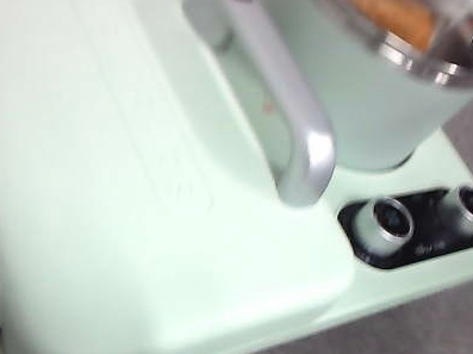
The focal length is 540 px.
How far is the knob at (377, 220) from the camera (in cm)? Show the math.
Actual size ~ 3.3 cm
Edges: (363, 206), (403, 246)
Size in the image = sqrt((403 - 363)**2 + (246 - 206)**2) = 57 px
Distance from the camera = focal length * actual size / size in the image = 540 * 3.3 / 57 = 31.3 cm
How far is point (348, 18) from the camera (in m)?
0.289
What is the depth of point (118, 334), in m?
0.206
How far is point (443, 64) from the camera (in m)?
0.296
